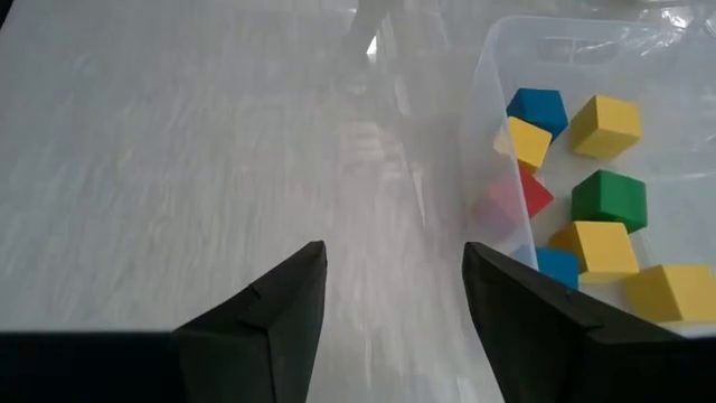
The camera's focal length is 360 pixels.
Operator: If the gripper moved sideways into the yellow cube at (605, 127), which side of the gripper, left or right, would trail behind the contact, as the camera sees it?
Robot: left
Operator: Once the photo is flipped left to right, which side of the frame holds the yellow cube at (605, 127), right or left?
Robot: left
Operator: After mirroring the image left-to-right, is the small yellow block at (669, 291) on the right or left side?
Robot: left
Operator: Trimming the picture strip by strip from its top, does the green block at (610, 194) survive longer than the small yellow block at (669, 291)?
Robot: no
